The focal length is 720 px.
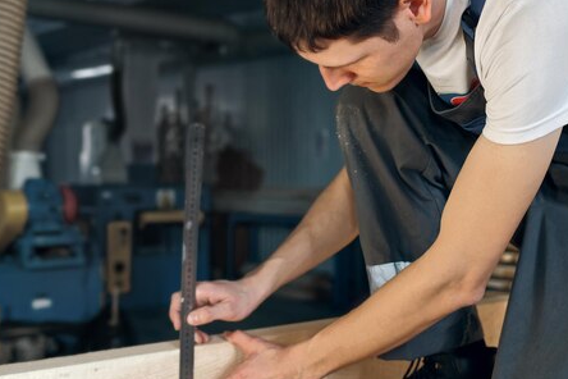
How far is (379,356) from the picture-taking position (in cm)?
113

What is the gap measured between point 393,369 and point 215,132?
5.63 meters

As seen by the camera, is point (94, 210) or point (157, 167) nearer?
point (94, 210)

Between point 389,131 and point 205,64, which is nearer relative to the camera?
point 389,131

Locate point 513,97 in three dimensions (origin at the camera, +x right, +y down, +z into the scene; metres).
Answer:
(0.26, -0.10, 0.81)

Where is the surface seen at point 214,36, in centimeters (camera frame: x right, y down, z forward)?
(-51, -111, 528)

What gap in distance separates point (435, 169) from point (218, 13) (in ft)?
19.6

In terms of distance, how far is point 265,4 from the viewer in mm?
909

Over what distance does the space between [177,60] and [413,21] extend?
235 inches

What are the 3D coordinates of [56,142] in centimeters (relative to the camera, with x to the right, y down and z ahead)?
(-288, -59, 925)

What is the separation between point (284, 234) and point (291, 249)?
4527mm

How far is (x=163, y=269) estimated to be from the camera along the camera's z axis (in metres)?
4.20

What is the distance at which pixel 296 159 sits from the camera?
650 centimetres

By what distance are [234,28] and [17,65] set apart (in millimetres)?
3785

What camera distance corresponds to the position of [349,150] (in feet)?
3.93

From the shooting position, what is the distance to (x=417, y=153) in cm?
111

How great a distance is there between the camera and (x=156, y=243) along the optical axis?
4185mm

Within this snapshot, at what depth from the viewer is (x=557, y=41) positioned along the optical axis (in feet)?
2.57

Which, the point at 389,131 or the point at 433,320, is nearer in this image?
the point at 433,320

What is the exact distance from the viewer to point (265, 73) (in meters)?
6.82

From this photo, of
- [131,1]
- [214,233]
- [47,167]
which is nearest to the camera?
[214,233]

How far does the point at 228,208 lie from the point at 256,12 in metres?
2.33

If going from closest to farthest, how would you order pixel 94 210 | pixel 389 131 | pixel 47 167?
pixel 389 131
pixel 94 210
pixel 47 167
